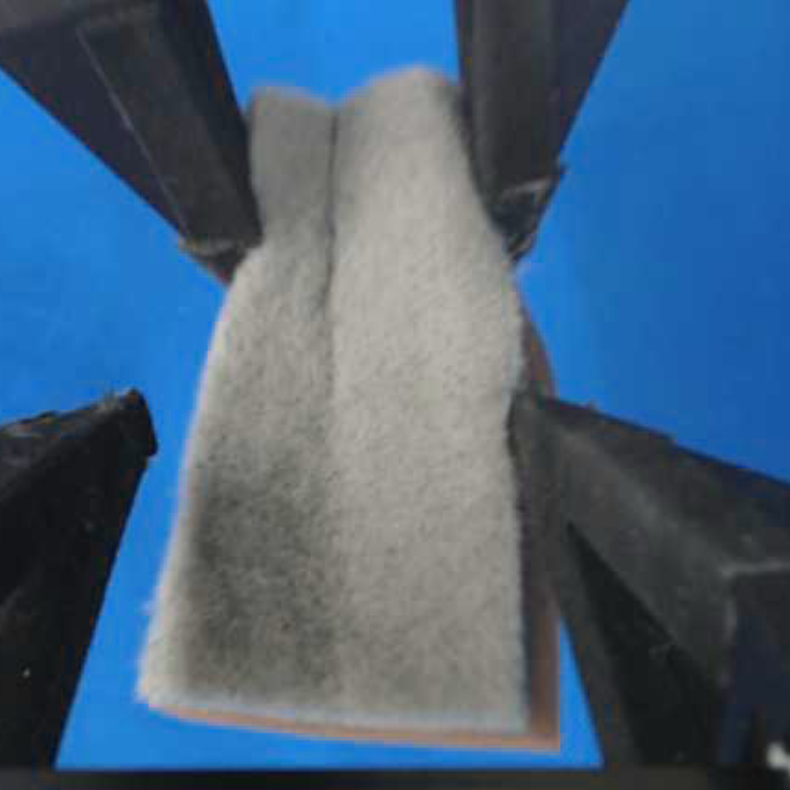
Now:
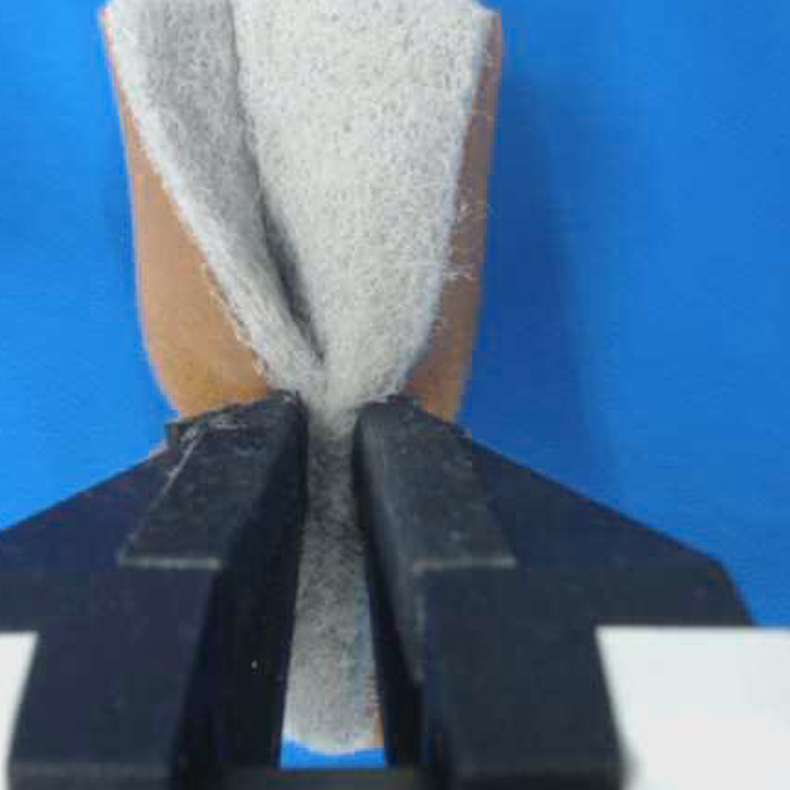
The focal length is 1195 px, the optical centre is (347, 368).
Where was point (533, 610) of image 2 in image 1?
on the gripper
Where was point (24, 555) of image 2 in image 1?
on the gripper
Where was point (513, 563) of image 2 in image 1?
on the gripper
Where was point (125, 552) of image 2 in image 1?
on the gripper
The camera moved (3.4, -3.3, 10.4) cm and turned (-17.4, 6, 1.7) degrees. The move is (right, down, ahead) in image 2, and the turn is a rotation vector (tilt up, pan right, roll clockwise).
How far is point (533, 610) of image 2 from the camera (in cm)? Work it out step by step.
Match in image 1: it moves with the camera, so can't triangulate
Depth ~ 7.9 cm
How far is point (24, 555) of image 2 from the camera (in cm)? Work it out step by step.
Match in image 1: it moves with the camera, so can't triangulate
Depth ~ 8.6 cm
